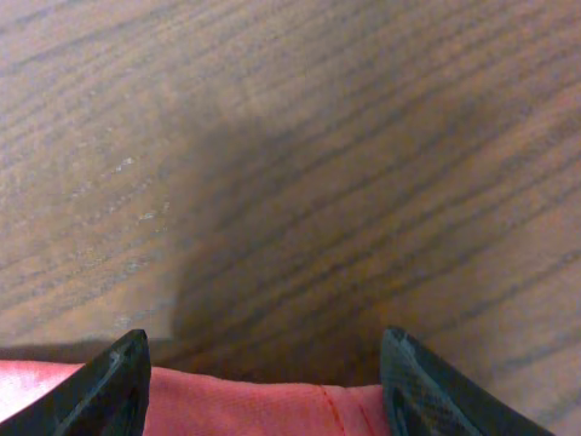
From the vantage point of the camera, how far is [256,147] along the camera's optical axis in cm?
11.3

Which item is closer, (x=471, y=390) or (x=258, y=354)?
(x=471, y=390)

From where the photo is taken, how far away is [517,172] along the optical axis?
4.02 inches

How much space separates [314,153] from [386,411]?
68 millimetres

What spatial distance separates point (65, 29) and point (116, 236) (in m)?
0.075

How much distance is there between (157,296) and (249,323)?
0.093 feet

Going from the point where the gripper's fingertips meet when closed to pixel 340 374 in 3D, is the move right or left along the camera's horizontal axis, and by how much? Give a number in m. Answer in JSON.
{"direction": "right", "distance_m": 0.020}

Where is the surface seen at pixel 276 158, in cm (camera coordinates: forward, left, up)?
(11.1, 0.4, 1.7)

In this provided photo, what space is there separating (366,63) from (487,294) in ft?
0.225

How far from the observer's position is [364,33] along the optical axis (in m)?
0.112

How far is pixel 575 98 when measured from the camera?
0.335 ft

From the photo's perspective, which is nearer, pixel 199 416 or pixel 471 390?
pixel 471 390

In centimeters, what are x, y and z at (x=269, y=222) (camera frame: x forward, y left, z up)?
(10.9, 0.6, -0.1)

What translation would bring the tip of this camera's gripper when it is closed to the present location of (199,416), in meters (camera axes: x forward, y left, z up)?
(0.004, 0.016, -0.016)

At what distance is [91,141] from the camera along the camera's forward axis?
121mm

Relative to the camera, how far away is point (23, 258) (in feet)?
0.391

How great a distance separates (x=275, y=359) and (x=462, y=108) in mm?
83

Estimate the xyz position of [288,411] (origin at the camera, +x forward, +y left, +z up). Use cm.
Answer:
(9.7, 0.1, -4.8)

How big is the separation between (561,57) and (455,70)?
2.5 cm

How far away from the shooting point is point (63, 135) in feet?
0.403

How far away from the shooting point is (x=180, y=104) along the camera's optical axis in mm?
118

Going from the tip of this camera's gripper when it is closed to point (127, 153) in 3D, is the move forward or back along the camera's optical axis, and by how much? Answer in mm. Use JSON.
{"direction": "forward", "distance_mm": 24}

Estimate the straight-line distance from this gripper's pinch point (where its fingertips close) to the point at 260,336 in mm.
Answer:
12

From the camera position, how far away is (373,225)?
10.6cm
